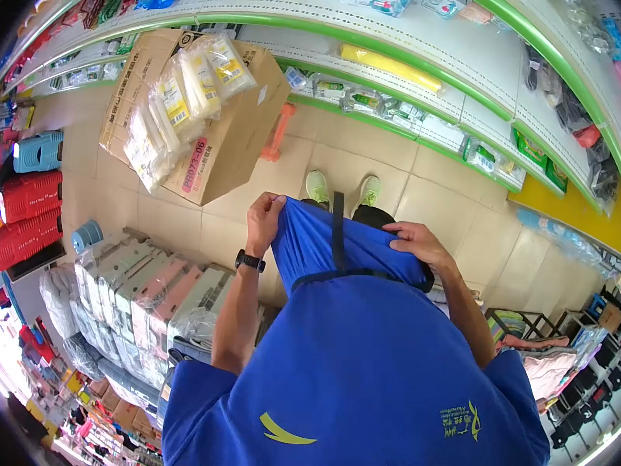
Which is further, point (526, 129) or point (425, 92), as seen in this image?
point (425, 92)

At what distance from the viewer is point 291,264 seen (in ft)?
1.567

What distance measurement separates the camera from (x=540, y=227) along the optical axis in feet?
3.894

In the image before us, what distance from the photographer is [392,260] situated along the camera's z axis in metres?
0.462

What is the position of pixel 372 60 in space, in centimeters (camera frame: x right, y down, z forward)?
(22.1, -64.7, 70.3)

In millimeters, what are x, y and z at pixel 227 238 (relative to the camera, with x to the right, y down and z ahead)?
(-543, 38, 1501)

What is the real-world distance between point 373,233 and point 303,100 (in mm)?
938

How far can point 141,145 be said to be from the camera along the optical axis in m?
0.450

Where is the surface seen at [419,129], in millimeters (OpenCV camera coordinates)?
(586, -566, 1121)

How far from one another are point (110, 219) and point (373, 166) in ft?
7.118

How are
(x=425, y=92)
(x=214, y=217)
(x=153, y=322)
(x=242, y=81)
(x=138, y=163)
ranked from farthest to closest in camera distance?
(x=214, y=217) > (x=153, y=322) > (x=425, y=92) > (x=138, y=163) > (x=242, y=81)

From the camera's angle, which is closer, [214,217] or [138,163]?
[138,163]

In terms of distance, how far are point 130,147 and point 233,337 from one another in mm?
563

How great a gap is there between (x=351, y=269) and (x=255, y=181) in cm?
118.2

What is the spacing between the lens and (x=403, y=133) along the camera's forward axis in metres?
1.165

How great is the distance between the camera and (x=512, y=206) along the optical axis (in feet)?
4.875

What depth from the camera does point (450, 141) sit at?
1131mm

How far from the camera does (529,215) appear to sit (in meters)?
1.225

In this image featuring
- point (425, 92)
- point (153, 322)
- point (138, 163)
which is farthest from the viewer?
point (153, 322)

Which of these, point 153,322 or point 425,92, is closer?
point 425,92

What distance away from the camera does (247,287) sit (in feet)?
1.449

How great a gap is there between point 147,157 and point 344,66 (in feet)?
2.270

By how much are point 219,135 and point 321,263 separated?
0.375 m
